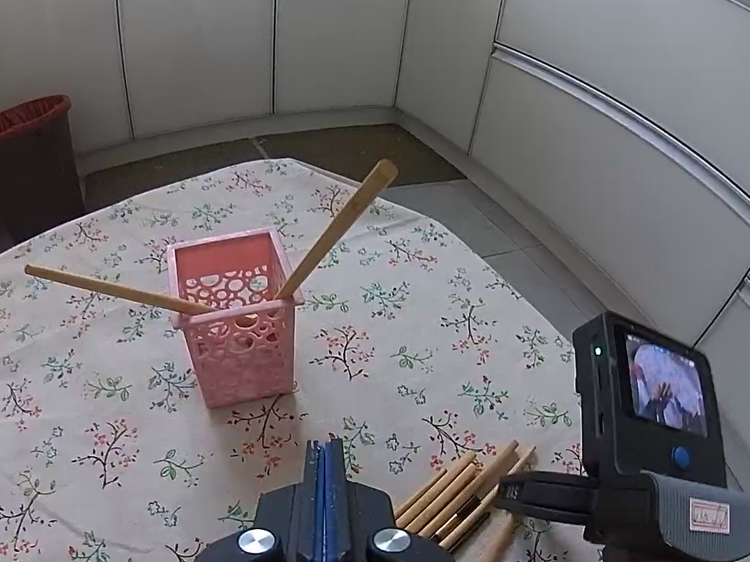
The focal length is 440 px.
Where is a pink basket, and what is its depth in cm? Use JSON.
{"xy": [239, 344], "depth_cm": 27.3}
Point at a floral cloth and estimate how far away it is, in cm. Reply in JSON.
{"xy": [63, 447], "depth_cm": 28.4}
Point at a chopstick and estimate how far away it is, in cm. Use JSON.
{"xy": [385, 170], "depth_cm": 14.9}
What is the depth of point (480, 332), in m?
0.387
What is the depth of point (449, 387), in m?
0.345
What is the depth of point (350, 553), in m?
0.080
